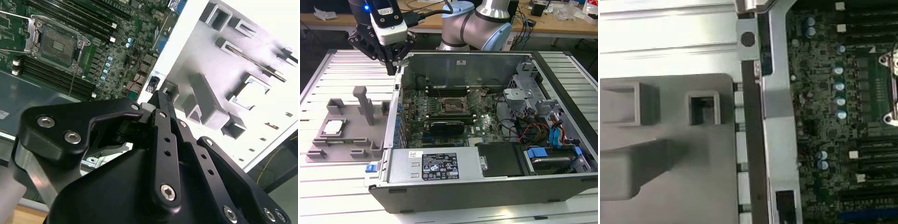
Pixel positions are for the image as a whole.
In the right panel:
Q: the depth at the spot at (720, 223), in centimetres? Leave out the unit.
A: 37.2
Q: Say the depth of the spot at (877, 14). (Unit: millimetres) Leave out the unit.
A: 352
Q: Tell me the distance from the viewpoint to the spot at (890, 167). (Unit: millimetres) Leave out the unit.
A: 351
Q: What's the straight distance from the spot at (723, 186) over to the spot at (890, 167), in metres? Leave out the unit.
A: 0.159
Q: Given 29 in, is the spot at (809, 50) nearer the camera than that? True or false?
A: true
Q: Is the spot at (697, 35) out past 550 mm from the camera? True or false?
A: false
